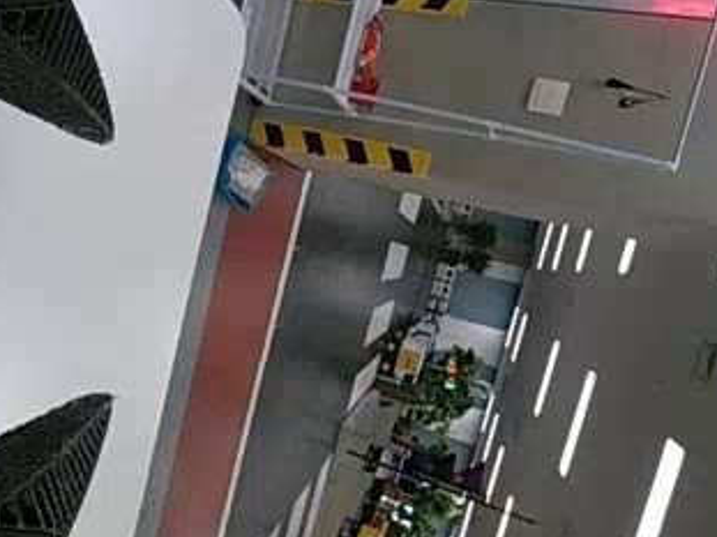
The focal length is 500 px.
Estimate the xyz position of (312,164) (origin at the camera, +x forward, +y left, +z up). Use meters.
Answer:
(2.516, 0.239, 0.525)

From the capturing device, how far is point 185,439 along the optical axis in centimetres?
236.6

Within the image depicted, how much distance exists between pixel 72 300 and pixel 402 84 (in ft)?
6.225

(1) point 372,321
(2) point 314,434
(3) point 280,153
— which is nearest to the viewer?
(3) point 280,153

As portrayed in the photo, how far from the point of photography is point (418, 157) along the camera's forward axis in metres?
2.019

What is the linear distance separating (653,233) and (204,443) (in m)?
2.341

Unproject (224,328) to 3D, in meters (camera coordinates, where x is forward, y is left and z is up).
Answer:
(2.487, 0.682, -0.304)

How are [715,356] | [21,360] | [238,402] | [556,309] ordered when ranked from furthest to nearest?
[556,309]
[715,356]
[238,402]
[21,360]

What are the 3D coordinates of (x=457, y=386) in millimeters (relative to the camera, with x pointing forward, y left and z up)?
(9497, -1812, -2186)

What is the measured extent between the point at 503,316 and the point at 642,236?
9.654m

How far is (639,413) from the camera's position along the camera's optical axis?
14.482 ft

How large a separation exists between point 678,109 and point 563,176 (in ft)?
1.402

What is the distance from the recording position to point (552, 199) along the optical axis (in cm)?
192.2

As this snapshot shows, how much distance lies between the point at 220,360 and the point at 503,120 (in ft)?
5.715

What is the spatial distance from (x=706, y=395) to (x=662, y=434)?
2.006 feet

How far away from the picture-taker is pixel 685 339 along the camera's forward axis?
12.973 feet

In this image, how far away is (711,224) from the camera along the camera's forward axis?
181.7 centimetres

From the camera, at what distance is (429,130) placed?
1.993 m

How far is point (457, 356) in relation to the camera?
1042.9 cm

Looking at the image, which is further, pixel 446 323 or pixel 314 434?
pixel 446 323

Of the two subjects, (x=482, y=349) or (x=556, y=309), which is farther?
(x=482, y=349)

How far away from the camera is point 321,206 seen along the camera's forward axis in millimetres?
3528

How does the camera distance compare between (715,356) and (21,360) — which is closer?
(21,360)
